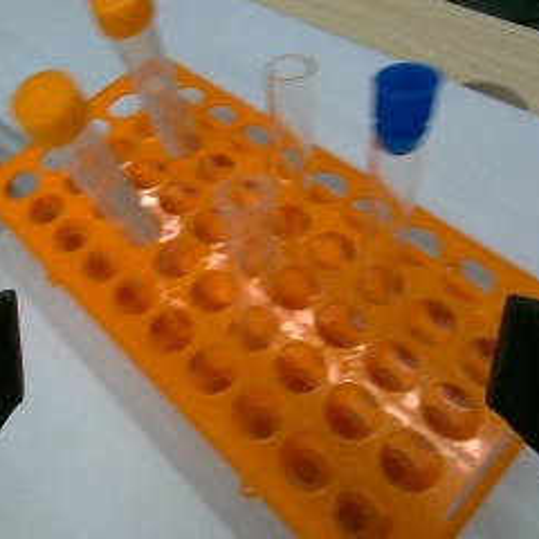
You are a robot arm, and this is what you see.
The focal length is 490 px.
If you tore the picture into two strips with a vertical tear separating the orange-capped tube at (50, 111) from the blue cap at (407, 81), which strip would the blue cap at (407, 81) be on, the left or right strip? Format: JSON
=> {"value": "right"}
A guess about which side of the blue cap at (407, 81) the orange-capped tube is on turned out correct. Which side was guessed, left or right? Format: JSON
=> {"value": "left"}
